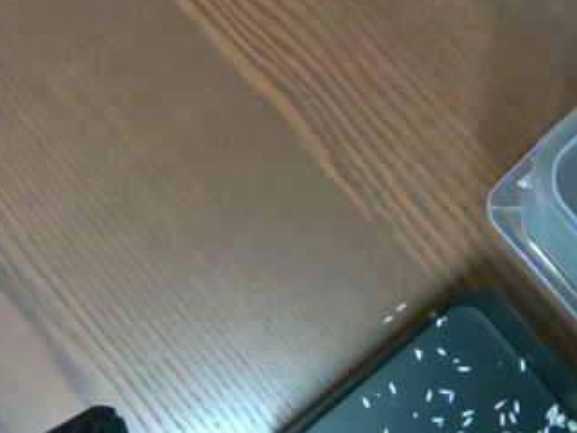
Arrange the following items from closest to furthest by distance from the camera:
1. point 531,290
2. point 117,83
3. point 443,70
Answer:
1. point 531,290
2. point 443,70
3. point 117,83

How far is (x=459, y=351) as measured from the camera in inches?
12.86

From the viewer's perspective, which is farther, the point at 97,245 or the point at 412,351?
the point at 97,245

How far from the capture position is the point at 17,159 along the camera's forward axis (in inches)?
15.51

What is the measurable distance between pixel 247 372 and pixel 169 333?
5.2cm

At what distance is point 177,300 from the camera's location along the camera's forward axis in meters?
0.364

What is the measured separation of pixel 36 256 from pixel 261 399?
0.537ft

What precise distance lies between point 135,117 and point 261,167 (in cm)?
8.6

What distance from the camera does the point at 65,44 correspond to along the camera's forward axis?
400 mm

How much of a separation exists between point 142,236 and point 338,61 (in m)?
0.162

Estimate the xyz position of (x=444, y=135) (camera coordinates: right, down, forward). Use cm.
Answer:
(9.6, -5.0, 35.1)

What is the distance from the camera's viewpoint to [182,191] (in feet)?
1.224

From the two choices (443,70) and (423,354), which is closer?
(423,354)

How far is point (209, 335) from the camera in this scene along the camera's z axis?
0.357m

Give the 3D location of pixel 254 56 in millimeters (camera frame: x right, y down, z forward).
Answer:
(-20, -101, 378)

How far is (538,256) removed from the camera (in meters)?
0.330

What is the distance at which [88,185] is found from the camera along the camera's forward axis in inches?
15.10

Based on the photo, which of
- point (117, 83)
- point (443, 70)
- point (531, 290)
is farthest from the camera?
point (117, 83)

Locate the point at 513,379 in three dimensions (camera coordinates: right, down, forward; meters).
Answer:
(0.129, 0.095, 0.319)

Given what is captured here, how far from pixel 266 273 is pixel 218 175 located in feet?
0.224

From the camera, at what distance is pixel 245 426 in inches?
13.61

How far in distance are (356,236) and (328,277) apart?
0.030 metres
